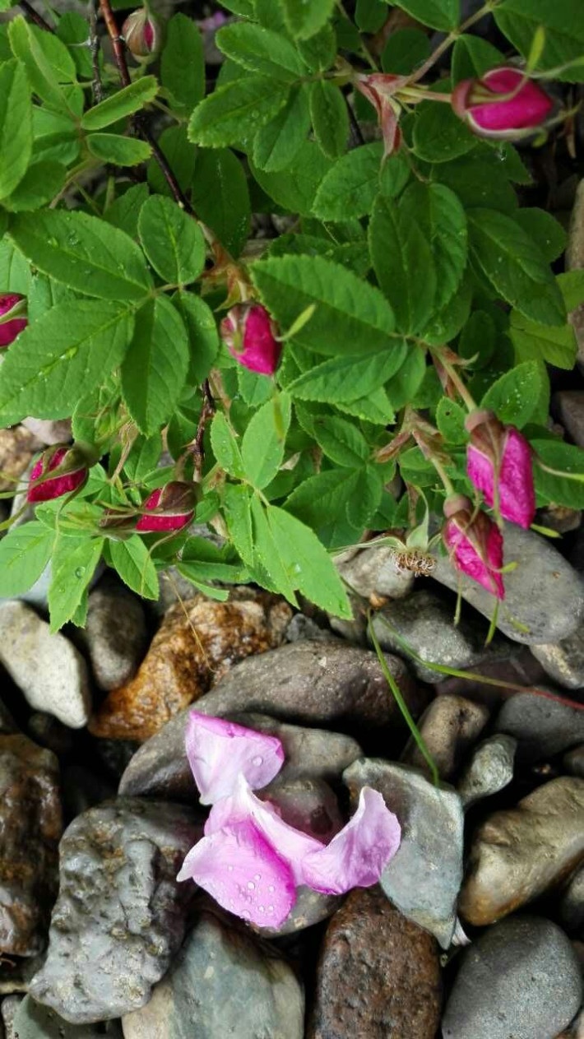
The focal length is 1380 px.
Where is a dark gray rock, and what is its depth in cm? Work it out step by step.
Pixel: (115, 908)
Opposite edges: (78, 1022), (150, 802)
Size in pixels = √((150 − 78)² + (1022 − 802)²) = 231 px
Physical size ≈ 6.5 cm
Distance from the camera = focal length × physical size ÷ size in pixels = 1380 × 6.5 ÷ 231 = 38.8 cm
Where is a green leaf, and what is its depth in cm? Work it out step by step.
Pixel: (332, 301)
Opposite edges: (252, 267), (390, 339)
Size in pixels = √((390 − 252)² + (339 − 267)²) = 156 px
Physical size ≈ 3.1 cm
Distance from the camera = focal length × physical size ÷ size in pixels = 1380 × 3.1 ÷ 156 = 27.4 cm
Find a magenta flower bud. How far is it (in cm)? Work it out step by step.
Pixel: (501, 466)
Opposite edges: (478, 410), (527, 529)
Size in pixels = √((527 − 478)² + (529 − 410)²) = 129 px
Physical size ≈ 2.5 cm
Distance from the camera = focal length × physical size ÷ size in pixels = 1380 × 2.5 ÷ 129 = 26.7 cm
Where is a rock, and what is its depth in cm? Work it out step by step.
Pixel: (177, 773)
Opposite edges: (127, 767), (358, 744)
Size in pixels = √((358 − 127)² + (767 − 744)²) = 232 px
Physical size ≈ 6.9 cm
Distance from the camera = focal length × physical size ÷ size in pixels = 1380 × 6.9 ÷ 232 = 41.0 cm
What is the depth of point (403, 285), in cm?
28.3
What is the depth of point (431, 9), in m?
0.293
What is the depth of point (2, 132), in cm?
27.7
